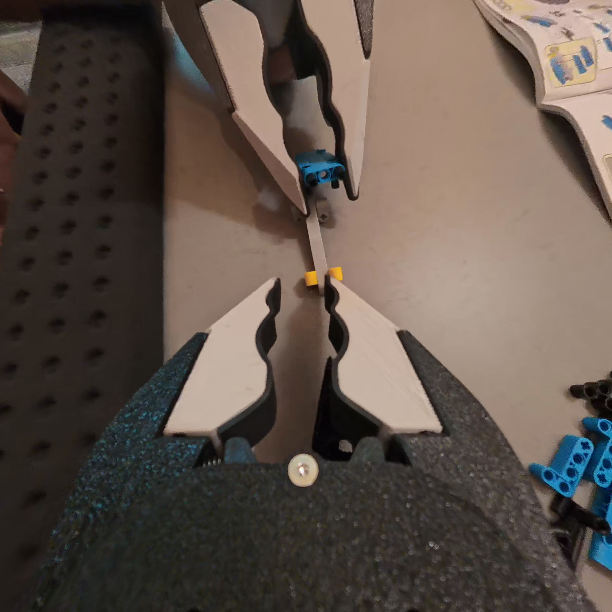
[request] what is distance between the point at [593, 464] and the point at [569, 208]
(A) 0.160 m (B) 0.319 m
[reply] A
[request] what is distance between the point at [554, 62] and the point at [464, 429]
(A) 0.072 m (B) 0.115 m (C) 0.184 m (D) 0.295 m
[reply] D
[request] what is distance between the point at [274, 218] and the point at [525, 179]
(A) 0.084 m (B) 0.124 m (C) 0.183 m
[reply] C
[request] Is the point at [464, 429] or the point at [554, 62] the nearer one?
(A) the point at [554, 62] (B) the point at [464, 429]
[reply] B
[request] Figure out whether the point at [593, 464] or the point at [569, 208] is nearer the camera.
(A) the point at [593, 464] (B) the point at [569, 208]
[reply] A
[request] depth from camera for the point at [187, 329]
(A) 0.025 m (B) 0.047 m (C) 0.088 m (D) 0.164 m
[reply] D
